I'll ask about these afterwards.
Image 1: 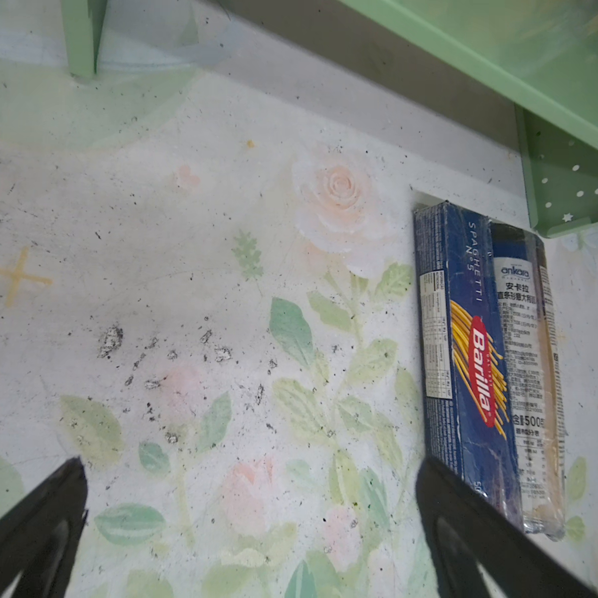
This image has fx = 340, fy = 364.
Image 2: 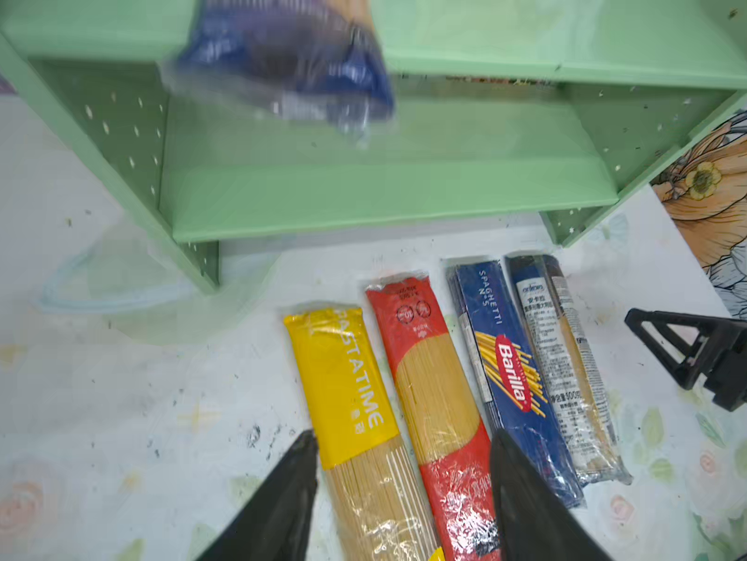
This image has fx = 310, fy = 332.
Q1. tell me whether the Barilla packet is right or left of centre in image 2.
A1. right

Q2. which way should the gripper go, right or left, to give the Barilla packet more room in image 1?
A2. left

